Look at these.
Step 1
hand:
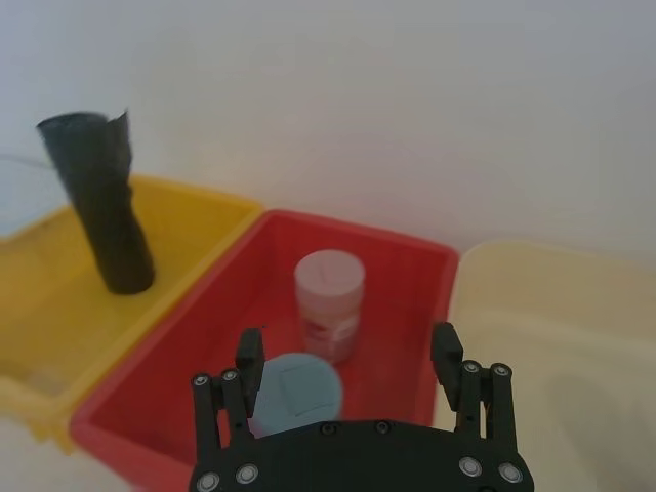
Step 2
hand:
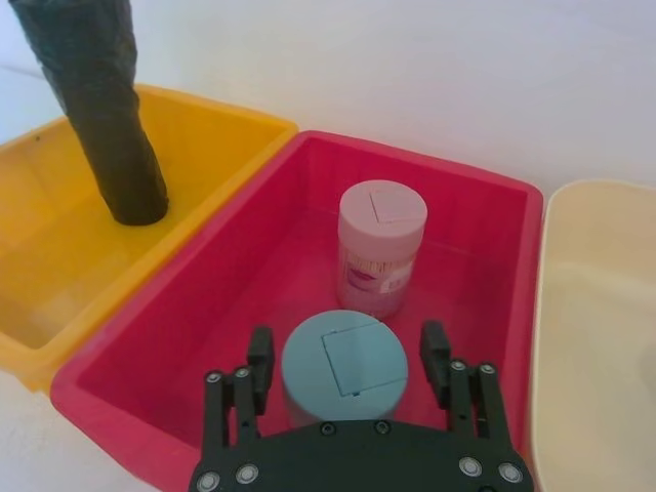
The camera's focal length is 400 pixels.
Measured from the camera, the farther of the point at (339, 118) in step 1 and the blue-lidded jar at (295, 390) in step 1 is the point at (339, 118) in step 1.
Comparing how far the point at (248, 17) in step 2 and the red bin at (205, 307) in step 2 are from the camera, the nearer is the red bin at (205, 307) in step 2.
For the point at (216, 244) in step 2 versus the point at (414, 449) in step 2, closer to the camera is the point at (414, 449) in step 2.
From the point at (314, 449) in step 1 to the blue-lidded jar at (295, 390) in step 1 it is 13 cm.
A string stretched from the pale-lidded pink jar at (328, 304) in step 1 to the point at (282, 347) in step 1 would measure 9 cm.
